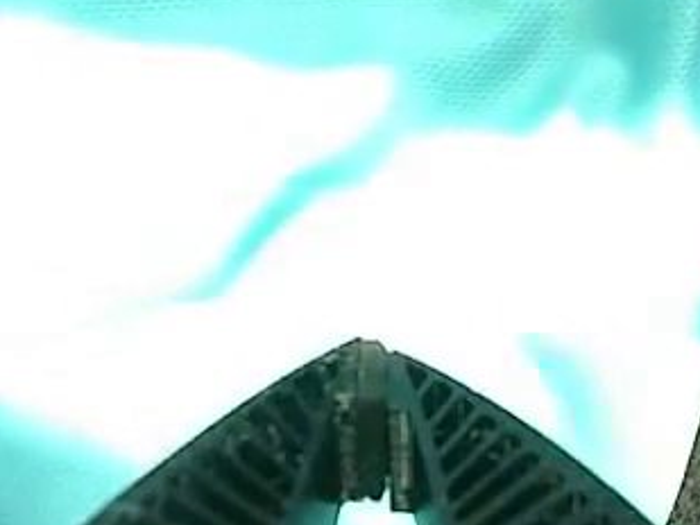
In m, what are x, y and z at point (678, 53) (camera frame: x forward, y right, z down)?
(0.189, 0.062, -0.039)

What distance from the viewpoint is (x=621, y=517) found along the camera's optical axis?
0.099m

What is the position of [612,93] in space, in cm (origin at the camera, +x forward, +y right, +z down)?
(19.0, 4.9, -3.2)

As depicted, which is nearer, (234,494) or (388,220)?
(234,494)

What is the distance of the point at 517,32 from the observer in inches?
7.41

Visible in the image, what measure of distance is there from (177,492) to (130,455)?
65mm

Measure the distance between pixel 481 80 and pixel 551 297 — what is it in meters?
0.042

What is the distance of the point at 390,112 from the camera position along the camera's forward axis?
0.601 feet

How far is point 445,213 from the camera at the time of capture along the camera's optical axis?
182 mm

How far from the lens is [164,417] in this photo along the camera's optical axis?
0.170 metres

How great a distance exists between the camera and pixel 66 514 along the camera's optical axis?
0.168 meters

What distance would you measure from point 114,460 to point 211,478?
65 millimetres

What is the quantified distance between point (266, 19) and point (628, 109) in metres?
0.069

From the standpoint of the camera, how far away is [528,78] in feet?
0.614

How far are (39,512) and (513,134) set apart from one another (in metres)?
0.101

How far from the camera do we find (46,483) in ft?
0.550

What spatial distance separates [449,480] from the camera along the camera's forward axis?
4.20 inches

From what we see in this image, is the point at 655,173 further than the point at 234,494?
Yes

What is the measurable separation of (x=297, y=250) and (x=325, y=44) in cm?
3.8

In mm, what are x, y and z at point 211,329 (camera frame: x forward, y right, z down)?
(176, -23, 11)
